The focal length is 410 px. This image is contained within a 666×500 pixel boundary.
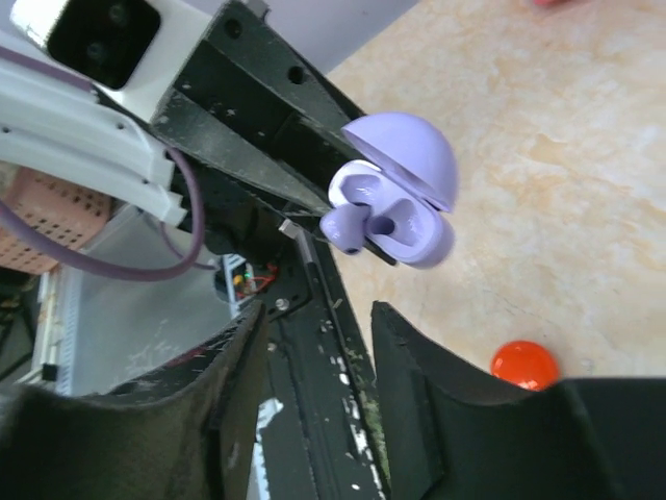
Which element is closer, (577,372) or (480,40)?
(577,372)

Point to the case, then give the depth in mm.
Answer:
(416, 214), 129 mm

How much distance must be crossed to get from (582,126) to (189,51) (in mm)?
357

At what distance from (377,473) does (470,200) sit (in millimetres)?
271

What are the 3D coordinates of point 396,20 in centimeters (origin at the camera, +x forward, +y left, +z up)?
(58.4, -9.3, 33.6)

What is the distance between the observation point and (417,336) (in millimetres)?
107

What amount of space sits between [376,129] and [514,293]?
0.283 m

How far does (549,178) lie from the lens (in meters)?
0.376

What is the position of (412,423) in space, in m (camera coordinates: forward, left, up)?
(0.084, -0.017, -0.035)

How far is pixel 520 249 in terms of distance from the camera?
0.366 meters

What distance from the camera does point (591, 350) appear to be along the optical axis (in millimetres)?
308

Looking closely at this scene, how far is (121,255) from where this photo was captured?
72.7 cm

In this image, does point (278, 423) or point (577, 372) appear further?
point (278, 423)

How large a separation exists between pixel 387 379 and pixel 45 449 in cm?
9.0

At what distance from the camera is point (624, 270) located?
31.6 cm

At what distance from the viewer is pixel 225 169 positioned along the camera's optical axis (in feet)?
0.582

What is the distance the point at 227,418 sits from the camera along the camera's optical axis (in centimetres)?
8.8

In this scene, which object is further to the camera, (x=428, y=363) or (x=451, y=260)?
(x=451, y=260)
